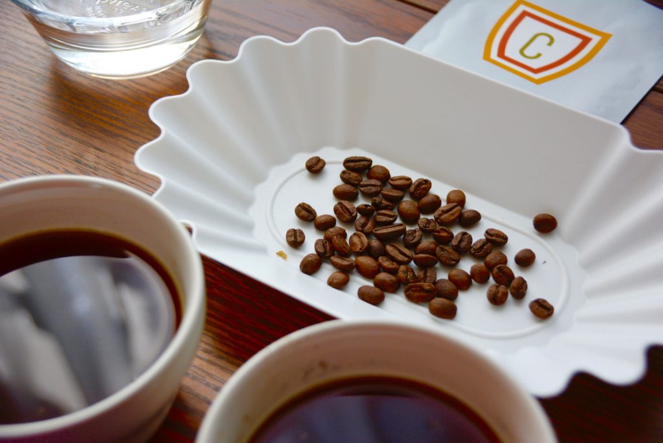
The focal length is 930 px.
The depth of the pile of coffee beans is 36.0 cm.
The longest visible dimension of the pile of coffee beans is 10.5 cm.
